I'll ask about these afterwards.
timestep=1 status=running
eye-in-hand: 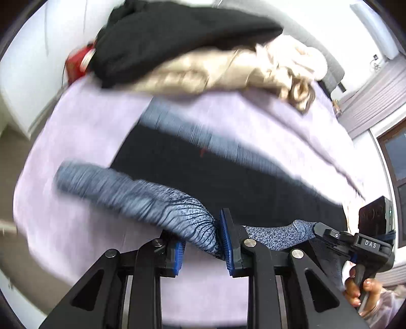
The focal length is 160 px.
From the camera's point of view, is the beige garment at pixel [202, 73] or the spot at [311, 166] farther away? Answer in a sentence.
When the spot at [311, 166] and the beige garment at pixel [202, 73] are compared by camera distance, the farther is the spot at [311, 166].

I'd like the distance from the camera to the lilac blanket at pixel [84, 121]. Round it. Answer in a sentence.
The lilac blanket at pixel [84, 121] lies at roughly 8 inches from the camera.

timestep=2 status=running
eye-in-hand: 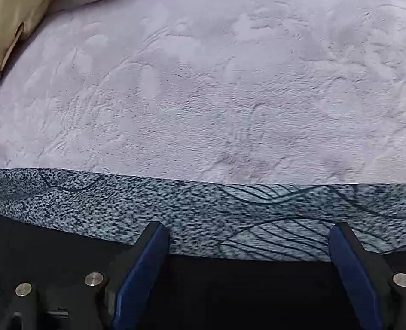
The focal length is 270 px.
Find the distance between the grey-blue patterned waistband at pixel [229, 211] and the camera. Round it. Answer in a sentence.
The distance from the camera to the grey-blue patterned waistband at pixel [229, 211] is 5 inches.

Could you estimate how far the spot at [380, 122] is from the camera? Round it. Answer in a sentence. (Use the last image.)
From the lens, the spot at [380, 122] is about 5 inches away.

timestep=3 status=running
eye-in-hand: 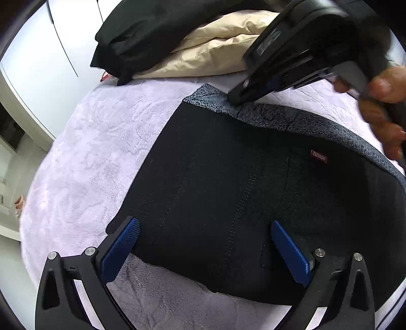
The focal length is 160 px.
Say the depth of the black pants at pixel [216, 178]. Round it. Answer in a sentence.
Judging by eye, the black pants at pixel [216, 178] are 5 inches from the camera.

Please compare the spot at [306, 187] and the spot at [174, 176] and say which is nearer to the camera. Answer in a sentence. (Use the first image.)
Of the spot at [306, 187] and the spot at [174, 176], the lower depth value goes to the spot at [174, 176].

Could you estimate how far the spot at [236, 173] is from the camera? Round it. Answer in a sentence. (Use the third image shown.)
Looking through the camera, the spot at [236, 173] is about 5 inches away.

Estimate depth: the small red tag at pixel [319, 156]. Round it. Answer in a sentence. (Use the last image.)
The image puts the small red tag at pixel [319, 156] at a depth of 4 inches.

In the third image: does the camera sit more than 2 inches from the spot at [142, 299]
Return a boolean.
true

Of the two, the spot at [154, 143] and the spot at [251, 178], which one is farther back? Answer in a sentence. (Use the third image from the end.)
Seen from the camera, of the spot at [154, 143] and the spot at [251, 178] the further one is the spot at [251, 178].

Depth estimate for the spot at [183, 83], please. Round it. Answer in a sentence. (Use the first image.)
Relative to the camera, the spot at [183, 83] sits at a depth of 11 inches.

